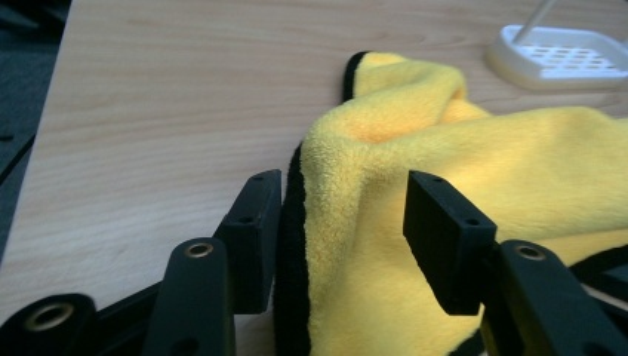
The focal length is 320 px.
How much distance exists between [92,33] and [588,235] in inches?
12.46

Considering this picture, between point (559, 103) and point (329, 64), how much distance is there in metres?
0.217

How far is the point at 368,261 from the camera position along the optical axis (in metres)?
0.132

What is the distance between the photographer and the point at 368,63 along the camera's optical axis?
23.1cm

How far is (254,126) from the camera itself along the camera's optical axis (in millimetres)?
196

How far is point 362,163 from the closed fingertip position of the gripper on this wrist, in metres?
0.026

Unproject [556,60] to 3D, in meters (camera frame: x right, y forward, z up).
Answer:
(0.240, 0.316, 0.117)

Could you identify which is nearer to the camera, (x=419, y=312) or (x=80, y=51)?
(x=419, y=312)

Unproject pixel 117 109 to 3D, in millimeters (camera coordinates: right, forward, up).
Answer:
(-112, 182, 40)

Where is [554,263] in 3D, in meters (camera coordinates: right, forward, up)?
(0.047, 0.063, -0.017)

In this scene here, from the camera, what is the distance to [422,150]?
0.151 meters

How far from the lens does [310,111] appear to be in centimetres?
21.4

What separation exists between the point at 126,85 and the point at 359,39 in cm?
19.2

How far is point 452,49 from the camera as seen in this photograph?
0.312 meters

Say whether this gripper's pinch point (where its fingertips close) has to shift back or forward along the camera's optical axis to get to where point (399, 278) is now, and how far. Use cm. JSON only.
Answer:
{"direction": "forward", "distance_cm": 2.0}

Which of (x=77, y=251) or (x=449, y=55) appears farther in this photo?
(x=449, y=55)

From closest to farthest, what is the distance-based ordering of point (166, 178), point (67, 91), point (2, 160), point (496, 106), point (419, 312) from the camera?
point (419, 312)
point (166, 178)
point (67, 91)
point (496, 106)
point (2, 160)

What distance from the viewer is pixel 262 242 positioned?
75 mm

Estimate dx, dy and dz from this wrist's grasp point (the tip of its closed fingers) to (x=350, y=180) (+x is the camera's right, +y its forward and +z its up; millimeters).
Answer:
(4, 15, 1)

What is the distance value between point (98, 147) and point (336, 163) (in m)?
0.126

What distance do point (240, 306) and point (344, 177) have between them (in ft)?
0.214

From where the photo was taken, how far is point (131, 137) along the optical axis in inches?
6.79

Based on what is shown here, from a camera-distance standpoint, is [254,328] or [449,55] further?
[449,55]

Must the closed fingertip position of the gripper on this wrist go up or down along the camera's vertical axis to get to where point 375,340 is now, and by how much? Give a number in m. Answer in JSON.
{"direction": "down", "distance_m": 0.054}

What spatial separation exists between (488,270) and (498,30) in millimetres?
391

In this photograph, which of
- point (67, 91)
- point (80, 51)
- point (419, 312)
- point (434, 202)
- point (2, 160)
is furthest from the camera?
point (2, 160)

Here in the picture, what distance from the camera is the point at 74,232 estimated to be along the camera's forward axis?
5.40 inches
